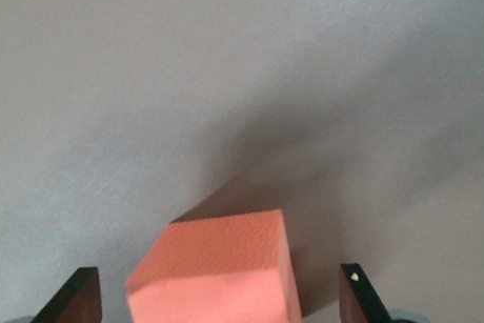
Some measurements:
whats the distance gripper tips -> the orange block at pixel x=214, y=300 0.027 m.
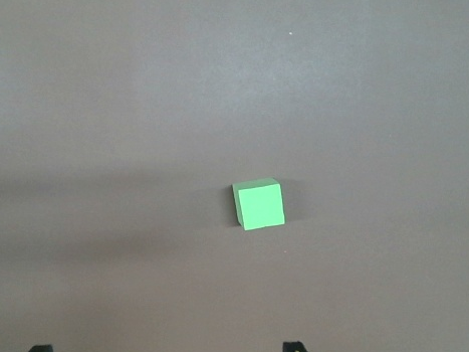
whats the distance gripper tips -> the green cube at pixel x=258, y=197 0.401 m.
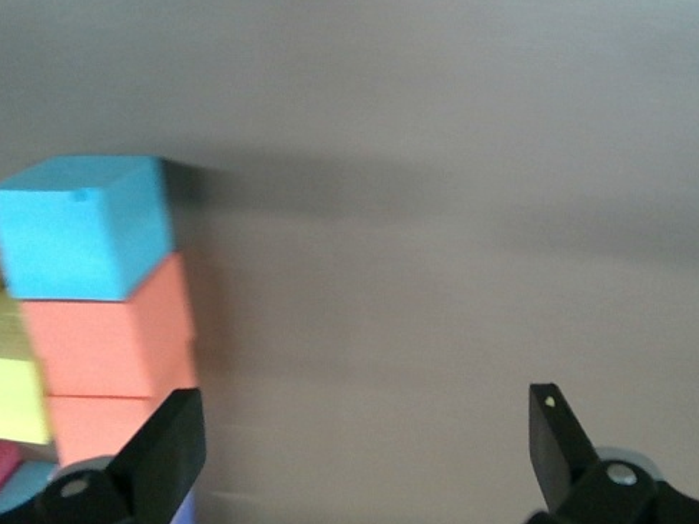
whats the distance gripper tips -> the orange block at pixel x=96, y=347 0.200 m.
